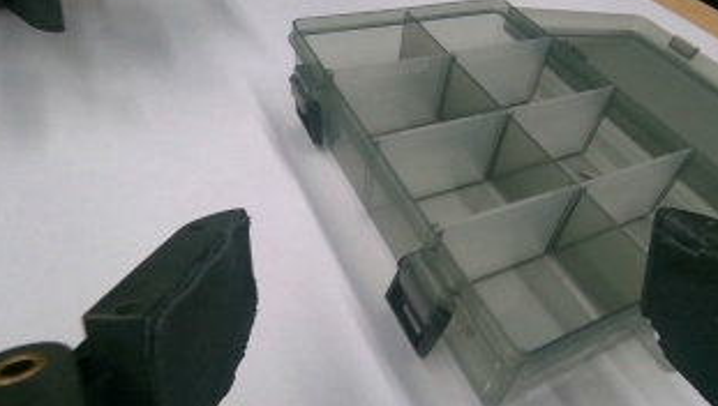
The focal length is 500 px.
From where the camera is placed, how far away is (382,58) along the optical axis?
28.5cm

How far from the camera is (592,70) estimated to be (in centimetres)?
24.1

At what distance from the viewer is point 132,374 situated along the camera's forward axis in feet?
0.21

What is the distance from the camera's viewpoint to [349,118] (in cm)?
20.5

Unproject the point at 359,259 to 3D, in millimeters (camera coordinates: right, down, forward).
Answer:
(1, 23, 207)

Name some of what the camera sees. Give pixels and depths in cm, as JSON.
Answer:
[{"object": "box", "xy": [492, 158], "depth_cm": 22.7}]

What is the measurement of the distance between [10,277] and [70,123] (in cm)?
9.2

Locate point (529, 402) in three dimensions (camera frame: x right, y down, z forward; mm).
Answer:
(59, 69, 167)

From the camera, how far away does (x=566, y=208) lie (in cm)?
18.6

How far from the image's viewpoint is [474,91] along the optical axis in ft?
0.75

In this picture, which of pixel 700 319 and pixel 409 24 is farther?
pixel 409 24

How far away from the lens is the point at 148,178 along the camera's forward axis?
0.23 metres

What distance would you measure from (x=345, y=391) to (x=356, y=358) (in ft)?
0.04

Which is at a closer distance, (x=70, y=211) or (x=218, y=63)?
(x=70, y=211)

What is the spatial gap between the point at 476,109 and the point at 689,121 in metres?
0.15

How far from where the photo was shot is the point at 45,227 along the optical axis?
21.2cm

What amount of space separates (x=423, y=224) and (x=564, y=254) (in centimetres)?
7.3

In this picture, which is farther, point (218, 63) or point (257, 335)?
point (218, 63)
